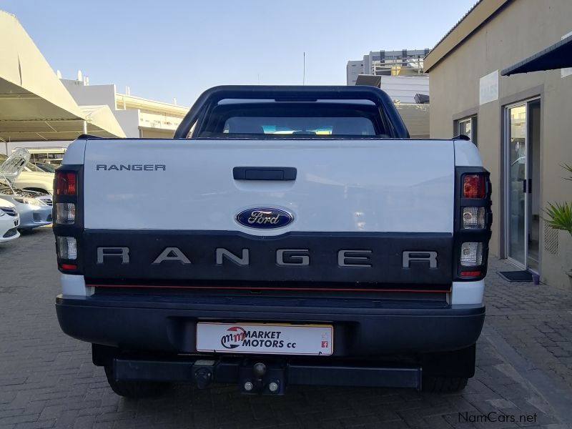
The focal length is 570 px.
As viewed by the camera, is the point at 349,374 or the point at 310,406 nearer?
the point at 349,374

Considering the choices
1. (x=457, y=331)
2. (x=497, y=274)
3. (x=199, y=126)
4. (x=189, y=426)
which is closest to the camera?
(x=457, y=331)

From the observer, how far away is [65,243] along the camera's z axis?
9.39 ft

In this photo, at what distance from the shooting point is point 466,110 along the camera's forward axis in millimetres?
9945

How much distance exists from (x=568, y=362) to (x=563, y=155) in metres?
2.93

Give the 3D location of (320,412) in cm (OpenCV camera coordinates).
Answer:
(22, 124, 356)

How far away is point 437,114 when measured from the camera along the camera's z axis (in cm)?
1206

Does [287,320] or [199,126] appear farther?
[199,126]

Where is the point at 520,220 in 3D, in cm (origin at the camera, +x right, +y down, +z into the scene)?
(329, 9, 798)

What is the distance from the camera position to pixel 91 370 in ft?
14.2

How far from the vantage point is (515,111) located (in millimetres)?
8078

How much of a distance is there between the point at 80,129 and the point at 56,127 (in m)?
0.96

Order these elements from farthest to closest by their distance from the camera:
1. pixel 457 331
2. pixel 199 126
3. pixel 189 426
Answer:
pixel 199 126
pixel 189 426
pixel 457 331

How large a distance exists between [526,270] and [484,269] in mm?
5327

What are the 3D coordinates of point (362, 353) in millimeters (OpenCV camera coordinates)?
(366, 668, 2738)

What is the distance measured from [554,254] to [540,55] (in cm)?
296

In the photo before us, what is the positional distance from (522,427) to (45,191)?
48.3 feet

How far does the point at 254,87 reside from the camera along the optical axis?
14.9 ft

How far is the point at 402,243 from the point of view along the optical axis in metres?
2.72

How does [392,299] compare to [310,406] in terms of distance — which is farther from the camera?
[310,406]

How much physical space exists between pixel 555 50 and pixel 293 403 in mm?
3254

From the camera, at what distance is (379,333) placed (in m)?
2.68

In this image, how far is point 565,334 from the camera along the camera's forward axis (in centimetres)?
496
